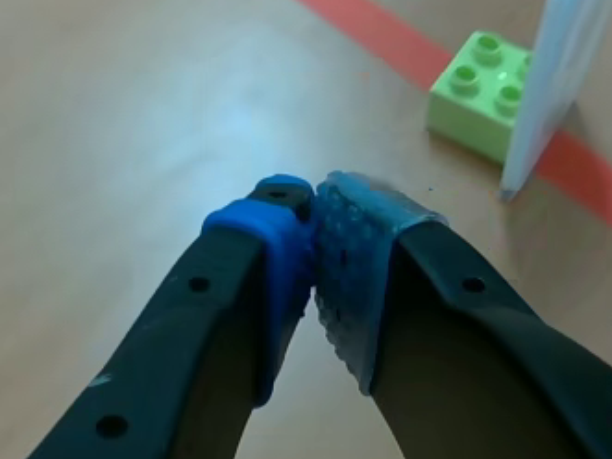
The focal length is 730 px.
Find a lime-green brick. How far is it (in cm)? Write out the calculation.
Position in the image: (476, 97)
Edge pixels: (462, 143), (493, 33)
Span in pixels = √((493 - 462)² + (143 - 33)²) = 114 px
Real span ≈ 3.8 cm
Distance from the camera = focal length · real span / span in pixels = 730 · 3.8 / 114 = 24.3 cm
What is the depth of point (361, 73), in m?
0.254
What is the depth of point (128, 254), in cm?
22.1
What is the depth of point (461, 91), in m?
0.225
